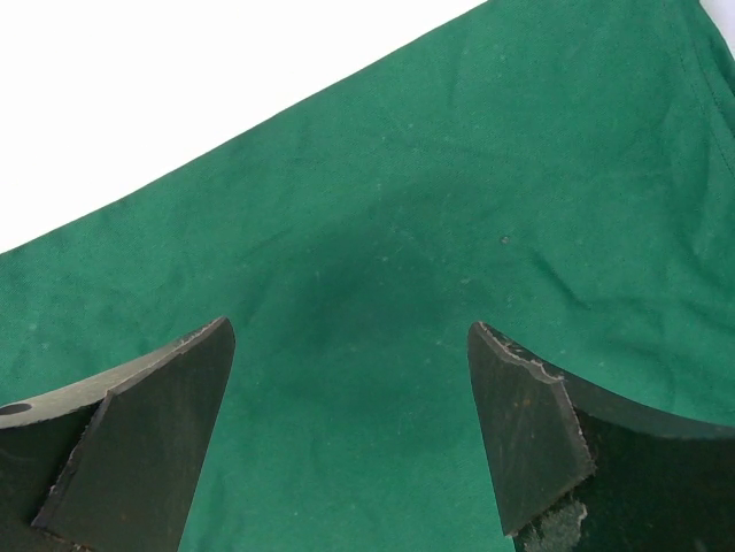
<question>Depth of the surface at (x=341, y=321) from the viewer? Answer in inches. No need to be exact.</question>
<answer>9 inches.</answer>
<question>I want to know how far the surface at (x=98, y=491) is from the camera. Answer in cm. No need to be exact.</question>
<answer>8 centimeters.</answer>
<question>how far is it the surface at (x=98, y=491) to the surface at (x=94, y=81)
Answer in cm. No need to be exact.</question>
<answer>22 centimeters.</answer>
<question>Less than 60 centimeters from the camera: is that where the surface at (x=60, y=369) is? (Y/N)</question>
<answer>Y.</answer>
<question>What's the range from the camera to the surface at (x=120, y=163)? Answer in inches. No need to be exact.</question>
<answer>9 inches.</answer>
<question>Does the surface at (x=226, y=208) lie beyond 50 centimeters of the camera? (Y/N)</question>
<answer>N.</answer>
